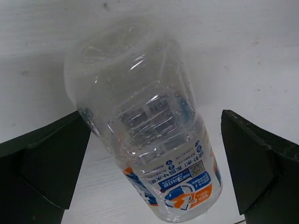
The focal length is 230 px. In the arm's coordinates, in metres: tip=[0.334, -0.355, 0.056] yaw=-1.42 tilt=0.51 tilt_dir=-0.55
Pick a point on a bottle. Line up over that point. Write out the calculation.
Bottle: pixel (150, 146)
Where the gripper would land: (155, 114)
Offset right in the image: about -0.007 m
Offset up in the image: about -0.013 m
Image right, in the arm's axes = (cos(yaw), sin(yaw)) = (cos(-1.42), sin(-1.42)) = (0.150, -0.989)
Image up, in the arm's axes = (-sin(yaw), cos(yaw)) = (0.989, 0.150)
Move = offset right * image right + offset up * image up = -0.007 * (0.150, -0.989) + (-0.013) * (0.989, 0.150) = (-0.014, 0.005) m
Goal = tip + move = (0.334, -0.355) + (-0.014, 0.005) = (0.320, -0.350) m
Distance to move = sqrt((-0.014)^2 + 0.005^2) = 0.015 m
Lined up before the move (within 0.02 m)? 0.015 < 0.02, so yes
